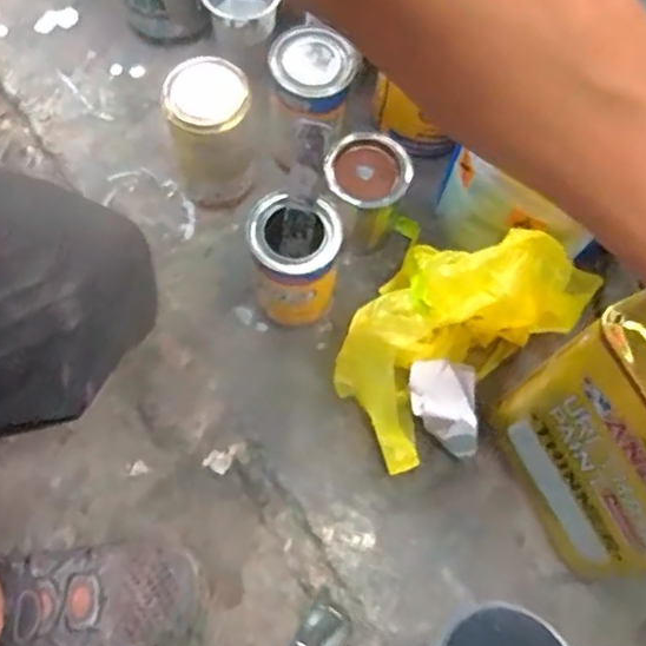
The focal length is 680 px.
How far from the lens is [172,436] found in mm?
617

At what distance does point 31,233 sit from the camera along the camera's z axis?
0.460 metres

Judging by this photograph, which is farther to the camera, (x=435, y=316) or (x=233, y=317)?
(x=233, y=317)

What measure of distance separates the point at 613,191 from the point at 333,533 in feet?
1.340

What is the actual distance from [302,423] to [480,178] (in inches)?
10.22

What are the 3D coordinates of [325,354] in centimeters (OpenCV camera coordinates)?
(0.3, 3.0, 63.7)

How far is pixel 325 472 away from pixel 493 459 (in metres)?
0.148

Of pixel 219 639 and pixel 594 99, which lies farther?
pixel 219 639

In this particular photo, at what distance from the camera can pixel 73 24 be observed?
74.4 cm

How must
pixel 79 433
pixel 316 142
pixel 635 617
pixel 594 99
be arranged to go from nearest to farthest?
pixel 594 99 < pixel 316 142 < pixel 635 617 < pixel 79 433

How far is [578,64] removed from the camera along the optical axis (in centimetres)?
22.9

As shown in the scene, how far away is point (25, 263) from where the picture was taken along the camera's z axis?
453mm

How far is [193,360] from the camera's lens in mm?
629

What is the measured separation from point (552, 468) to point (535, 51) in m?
0.366

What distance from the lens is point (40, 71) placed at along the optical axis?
0.720m

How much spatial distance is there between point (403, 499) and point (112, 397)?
0.948 feet

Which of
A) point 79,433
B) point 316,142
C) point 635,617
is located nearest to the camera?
point 316,142

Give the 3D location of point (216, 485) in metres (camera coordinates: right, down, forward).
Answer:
(-0.101, 0.153, 0.635)

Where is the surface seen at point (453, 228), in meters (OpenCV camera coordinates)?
(0.122, -0.088, 0.644)

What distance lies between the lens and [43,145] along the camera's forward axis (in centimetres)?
69.4

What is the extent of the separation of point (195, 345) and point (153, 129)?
234 millimetres

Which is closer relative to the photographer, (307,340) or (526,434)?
(526,434)

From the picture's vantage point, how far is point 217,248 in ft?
2.173
